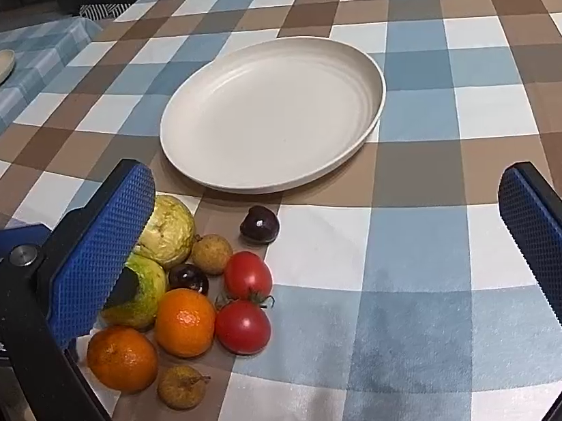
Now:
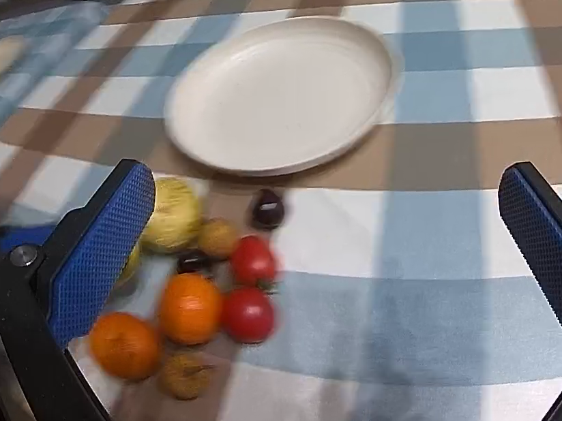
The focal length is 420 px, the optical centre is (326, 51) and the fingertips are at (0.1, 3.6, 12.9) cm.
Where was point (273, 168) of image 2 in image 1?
[265, 186]
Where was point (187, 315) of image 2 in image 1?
[182, 329]
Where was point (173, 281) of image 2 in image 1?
[168, 296]
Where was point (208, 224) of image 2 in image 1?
[201, 240]
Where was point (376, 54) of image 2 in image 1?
[365, 73]
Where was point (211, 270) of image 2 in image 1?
[205, 285]
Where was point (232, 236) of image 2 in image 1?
[225, 251]
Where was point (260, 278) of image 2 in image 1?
[253, 292]
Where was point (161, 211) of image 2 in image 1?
[155, 227]
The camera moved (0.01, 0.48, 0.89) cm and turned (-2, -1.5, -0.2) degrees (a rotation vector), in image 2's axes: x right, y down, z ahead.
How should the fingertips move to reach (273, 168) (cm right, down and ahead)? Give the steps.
Match in image 1: (265, 186)
Lens distortion: small
Corrected for the turn = (265, 186) rotated by (2, 1.5, 0.2) degrees = (276, 169)
Shift in x = 276 - 273 = 3 px, too small to triangulate
Depth: about 28.5 cm
Right of the camera: about -3.7 cm
Down from the camera: about 8.3 cm
Offset = (right, down, depth) - fingertips = (-3.7, 8.3, 28.5) - (0.1, 3.6, 12.9) = (-3.8, 4.7, 15.6) cm
Between the fingers? no
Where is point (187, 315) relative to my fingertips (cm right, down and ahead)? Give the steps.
Match in image 1: (182, 329)
Lens distortion: too large to triangulate
Depth: about 18.8 cm
Right of the camera: about -7.7 cm
Down from the camera: about 14.6 cm
Offset = (right, down, depth) - fingertips = (-7.7, 14.6, 18.8) - (0.1, 3.6, 12.9) = (-7.8, 11.0, 5.9) cm
Between the fingers? no
